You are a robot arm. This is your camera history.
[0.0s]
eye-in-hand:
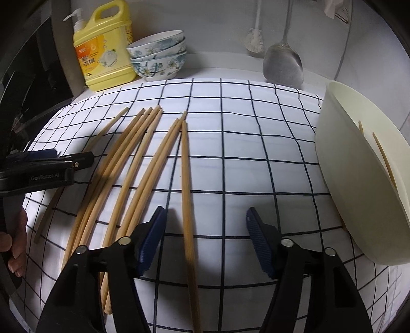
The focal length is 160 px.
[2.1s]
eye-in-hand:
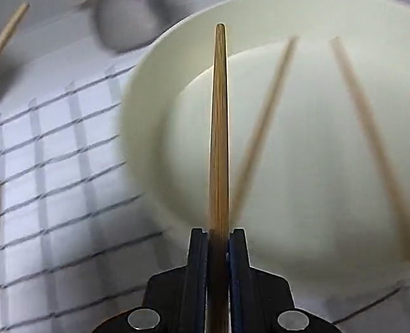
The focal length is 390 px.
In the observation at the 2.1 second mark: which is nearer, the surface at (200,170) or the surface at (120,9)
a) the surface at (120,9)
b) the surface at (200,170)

b) the surface at (200,170)

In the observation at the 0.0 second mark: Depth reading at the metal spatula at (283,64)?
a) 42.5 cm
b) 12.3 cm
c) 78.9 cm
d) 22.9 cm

d) 22.9 cm

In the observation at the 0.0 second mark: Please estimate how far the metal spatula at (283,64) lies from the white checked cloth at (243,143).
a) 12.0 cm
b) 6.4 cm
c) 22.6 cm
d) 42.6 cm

c) 22.6 cm

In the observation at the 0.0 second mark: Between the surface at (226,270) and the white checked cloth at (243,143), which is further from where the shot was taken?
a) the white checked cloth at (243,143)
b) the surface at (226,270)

a) the white checked cloth at (243,143)

